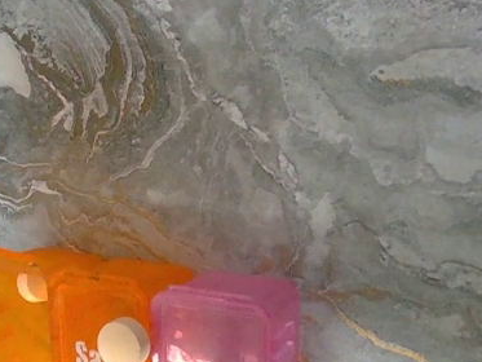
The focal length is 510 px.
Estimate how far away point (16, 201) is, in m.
0.152
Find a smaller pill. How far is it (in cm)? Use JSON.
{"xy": [31, 286], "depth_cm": 13.1}
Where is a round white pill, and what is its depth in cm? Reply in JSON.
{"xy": [123, 341], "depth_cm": 10.6}
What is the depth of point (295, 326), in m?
0.116
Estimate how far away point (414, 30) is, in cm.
10.2
